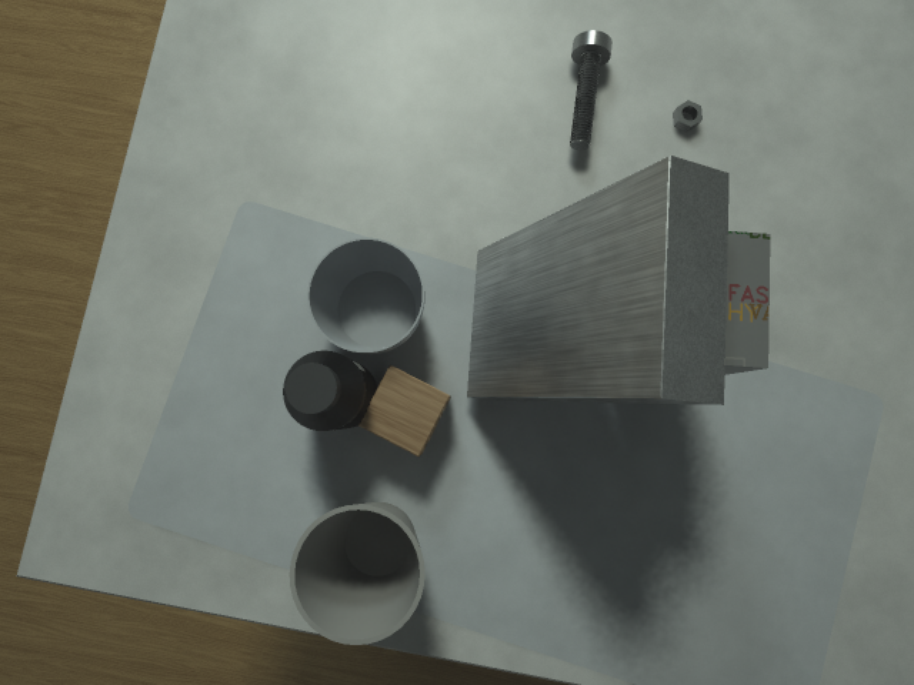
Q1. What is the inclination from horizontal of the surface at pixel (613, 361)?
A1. 66 degrees.

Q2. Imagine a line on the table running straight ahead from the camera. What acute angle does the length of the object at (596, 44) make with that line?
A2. 8 degrees.

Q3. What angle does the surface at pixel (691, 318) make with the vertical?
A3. 66 degrees.

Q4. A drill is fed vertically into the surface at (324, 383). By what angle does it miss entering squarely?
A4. 0 degrees.

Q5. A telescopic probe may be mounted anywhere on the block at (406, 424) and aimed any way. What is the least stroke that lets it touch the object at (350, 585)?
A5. 38 mm.

